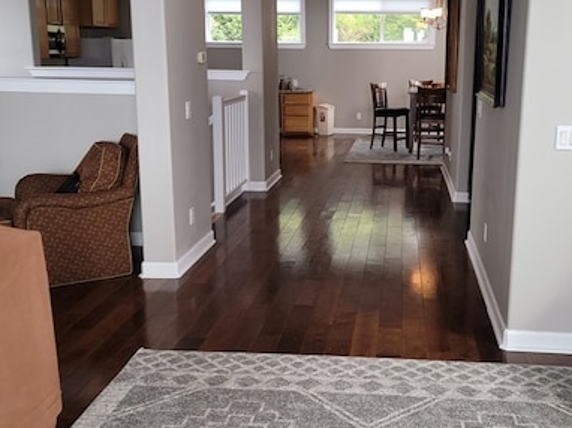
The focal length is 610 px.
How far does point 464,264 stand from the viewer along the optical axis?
4134mm

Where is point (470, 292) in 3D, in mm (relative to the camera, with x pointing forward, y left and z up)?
(3644, -1114, -470)

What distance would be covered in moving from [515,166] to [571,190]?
265 mm

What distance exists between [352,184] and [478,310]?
3409 millimetres

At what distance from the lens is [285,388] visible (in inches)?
103

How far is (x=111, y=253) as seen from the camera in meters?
3.95

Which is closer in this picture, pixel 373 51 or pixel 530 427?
pixel 530 427

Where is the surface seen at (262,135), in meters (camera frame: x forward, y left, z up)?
(6.24, 0.23, 0.81)

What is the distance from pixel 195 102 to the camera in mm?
4213

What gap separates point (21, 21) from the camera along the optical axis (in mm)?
6443

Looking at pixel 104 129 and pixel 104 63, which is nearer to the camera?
pixel 104 129

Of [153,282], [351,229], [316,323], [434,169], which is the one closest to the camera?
[316,323]

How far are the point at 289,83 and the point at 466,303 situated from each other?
7560 mm

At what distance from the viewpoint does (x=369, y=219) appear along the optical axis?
208 inches

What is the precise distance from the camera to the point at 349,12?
10314mm

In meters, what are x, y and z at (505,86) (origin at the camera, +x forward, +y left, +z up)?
(2.98, -1.11, 0.65)

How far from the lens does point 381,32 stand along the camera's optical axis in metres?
10.3

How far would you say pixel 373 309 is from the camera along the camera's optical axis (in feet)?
11.3

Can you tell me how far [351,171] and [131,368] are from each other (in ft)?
16.3

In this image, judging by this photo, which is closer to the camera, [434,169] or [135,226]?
[135,226]

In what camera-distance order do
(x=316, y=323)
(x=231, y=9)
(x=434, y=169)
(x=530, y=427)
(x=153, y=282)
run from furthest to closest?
(x=231, y=9) → (x=434, y=169) → (x=153, y=282) → (x=316, y=323) → (x=530, y=427)

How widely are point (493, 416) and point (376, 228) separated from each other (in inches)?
107

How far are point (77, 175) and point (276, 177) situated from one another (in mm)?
3099
